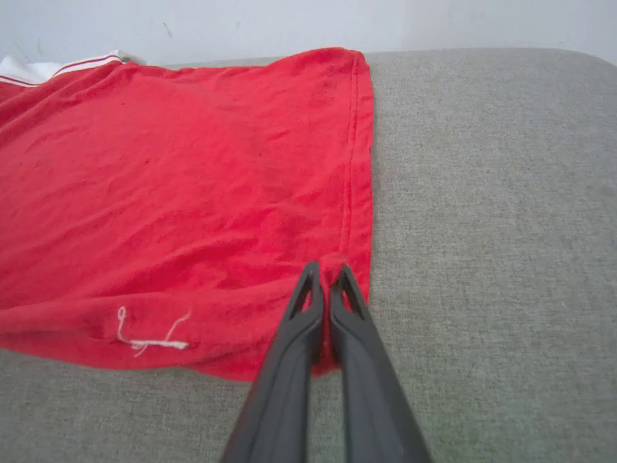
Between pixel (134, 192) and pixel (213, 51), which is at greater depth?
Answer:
Pixel (213, 51)
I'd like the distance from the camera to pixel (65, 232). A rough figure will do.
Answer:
19 cm
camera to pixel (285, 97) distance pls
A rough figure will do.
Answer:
25 cm
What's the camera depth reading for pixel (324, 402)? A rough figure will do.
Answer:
13 cm
